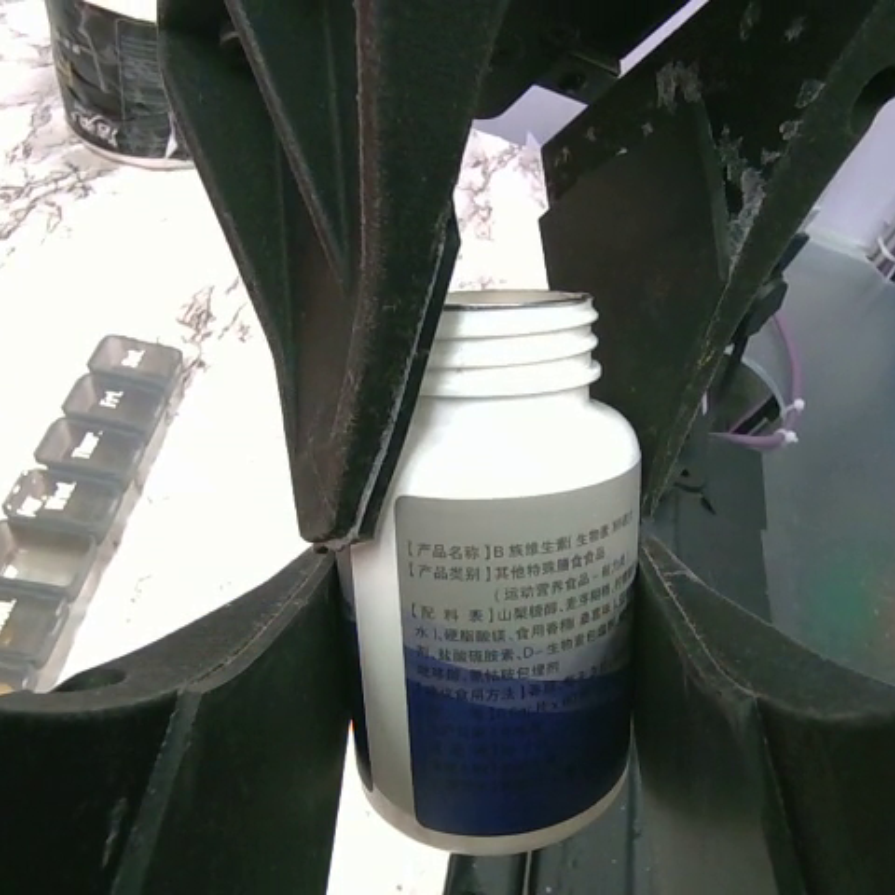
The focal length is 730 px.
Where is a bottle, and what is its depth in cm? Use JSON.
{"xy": [495, 616], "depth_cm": 10.4}
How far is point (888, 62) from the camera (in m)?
0.10
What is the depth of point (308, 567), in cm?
12.1
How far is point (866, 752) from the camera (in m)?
0.05
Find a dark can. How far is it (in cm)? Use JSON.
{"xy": [112, 75], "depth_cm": 43.7}
